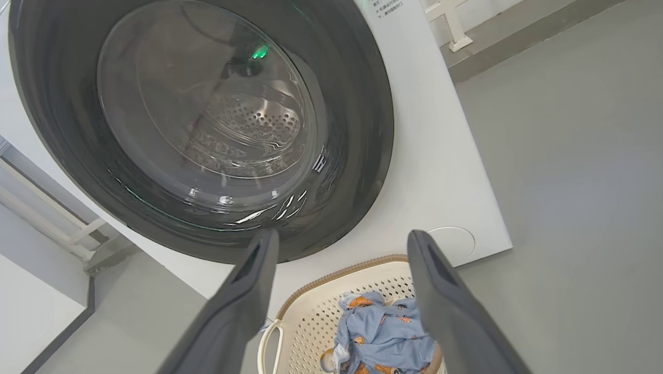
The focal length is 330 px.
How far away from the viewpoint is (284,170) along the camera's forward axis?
50.1 centimetres

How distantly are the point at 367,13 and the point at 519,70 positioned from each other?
31.76 inches

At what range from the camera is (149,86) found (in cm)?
43.3

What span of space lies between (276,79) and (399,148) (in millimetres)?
184

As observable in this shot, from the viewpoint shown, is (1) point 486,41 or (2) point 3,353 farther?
(2) point 3,353

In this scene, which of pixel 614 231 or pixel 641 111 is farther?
pixel 641 111

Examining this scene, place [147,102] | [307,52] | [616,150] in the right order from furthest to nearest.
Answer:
[616,150], [147,102], [307,52]

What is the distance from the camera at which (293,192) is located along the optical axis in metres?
0.48

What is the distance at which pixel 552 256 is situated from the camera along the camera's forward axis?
51.9cm

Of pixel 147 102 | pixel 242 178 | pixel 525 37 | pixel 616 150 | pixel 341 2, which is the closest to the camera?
pixel 341 2

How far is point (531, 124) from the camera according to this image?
2.518 feet

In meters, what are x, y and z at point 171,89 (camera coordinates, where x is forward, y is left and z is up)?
(0.438, 0.214, 0.130)

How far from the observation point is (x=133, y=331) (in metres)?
1.11

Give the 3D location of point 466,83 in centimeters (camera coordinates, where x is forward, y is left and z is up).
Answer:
(106.7, -43.8, 33.6)

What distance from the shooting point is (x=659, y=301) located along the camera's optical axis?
400 mm

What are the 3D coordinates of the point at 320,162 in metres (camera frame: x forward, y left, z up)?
(0.445, 0.015, 0.033)

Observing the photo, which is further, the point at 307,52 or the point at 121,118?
the point at 121,118

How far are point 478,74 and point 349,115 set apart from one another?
0.88 m

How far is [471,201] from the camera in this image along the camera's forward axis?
1.616 feet

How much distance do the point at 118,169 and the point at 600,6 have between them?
1.30 metres

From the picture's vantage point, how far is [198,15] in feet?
1.19

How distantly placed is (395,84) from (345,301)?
1.213ft

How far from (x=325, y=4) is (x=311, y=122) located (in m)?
0.15
